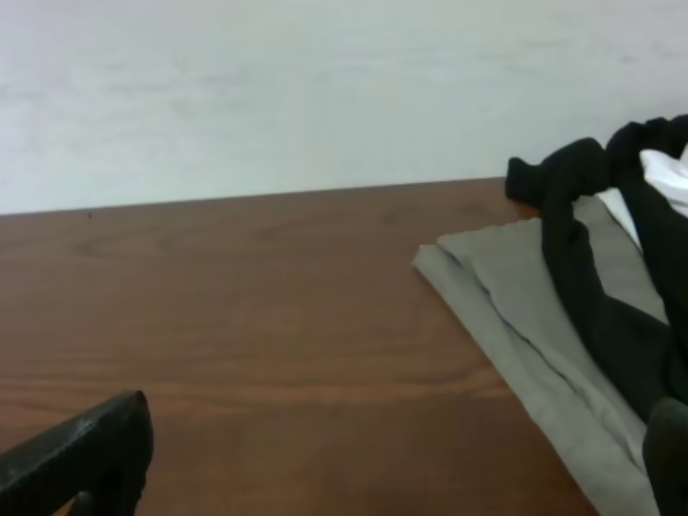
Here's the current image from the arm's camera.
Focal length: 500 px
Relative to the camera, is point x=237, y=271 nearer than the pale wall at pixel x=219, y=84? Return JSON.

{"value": true}

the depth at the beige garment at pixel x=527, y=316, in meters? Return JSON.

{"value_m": 0.349}

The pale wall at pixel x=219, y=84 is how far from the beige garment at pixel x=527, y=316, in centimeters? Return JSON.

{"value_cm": 41.6}

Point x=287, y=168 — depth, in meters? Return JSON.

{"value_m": 0.612}

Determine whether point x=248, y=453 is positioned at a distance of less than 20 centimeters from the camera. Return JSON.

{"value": false}

